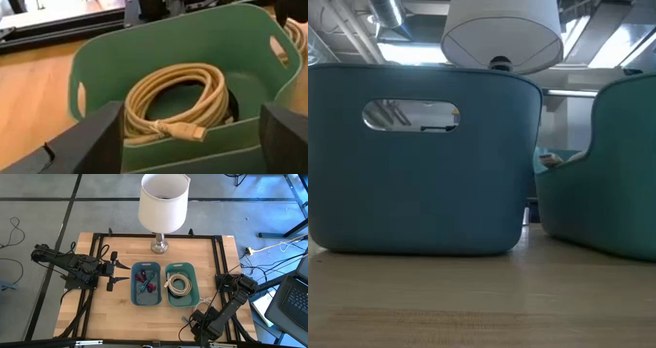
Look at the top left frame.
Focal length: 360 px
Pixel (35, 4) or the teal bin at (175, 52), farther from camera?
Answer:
Pixel (35, 4).
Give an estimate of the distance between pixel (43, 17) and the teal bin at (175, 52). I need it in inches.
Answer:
~17.9 in.
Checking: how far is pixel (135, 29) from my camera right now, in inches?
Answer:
~20.2 in.
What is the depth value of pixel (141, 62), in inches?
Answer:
~21.3 in.
